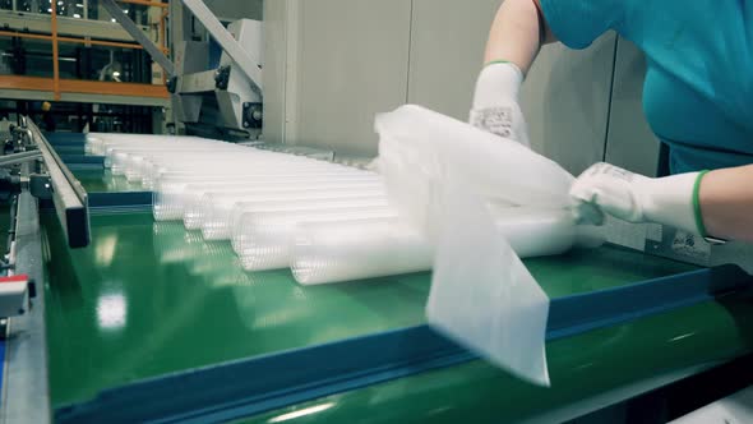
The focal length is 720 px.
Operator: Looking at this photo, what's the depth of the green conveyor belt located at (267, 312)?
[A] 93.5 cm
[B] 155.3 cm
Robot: A
